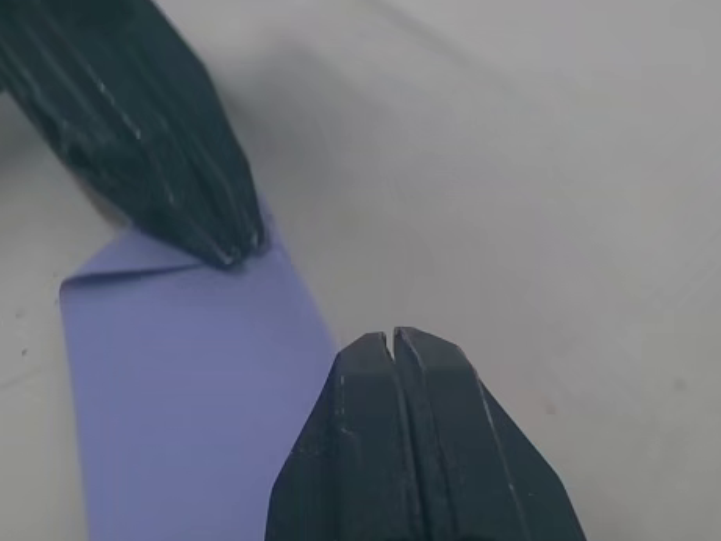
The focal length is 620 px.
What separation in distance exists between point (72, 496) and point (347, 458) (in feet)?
0.224

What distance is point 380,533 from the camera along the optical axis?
0.186ft

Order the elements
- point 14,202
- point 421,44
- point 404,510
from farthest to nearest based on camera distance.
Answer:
point 421,44
point 14,202
point 404,510

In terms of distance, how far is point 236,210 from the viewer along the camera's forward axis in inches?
4.98

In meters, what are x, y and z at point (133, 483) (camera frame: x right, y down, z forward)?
(-0.037, 0.035, 0.097)

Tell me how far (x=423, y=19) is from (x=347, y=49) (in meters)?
0.033

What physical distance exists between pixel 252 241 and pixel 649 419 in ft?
0.285

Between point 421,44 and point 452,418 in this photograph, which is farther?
point 421,44

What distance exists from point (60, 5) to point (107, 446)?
0.086 m

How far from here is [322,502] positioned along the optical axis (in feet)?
0.205

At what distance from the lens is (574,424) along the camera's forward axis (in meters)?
0.117

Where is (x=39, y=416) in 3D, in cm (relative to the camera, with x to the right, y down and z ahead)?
(-6.3, 2.9, 11.6)

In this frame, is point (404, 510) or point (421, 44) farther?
point (421, 44)

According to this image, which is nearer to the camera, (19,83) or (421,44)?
(19,83)

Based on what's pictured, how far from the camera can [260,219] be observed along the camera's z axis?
0.434ft

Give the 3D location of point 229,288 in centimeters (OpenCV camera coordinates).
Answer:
(-2.8, 0.4, 12.9)

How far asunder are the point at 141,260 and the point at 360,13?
0.442 feet

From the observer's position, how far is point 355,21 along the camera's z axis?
0.709 ft

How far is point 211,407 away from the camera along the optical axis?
108mm

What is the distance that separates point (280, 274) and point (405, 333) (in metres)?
0.051

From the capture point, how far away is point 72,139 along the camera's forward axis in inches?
4.53

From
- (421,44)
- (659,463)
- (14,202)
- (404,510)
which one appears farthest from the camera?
(421,44)

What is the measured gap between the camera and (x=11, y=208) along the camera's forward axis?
151 millimetres
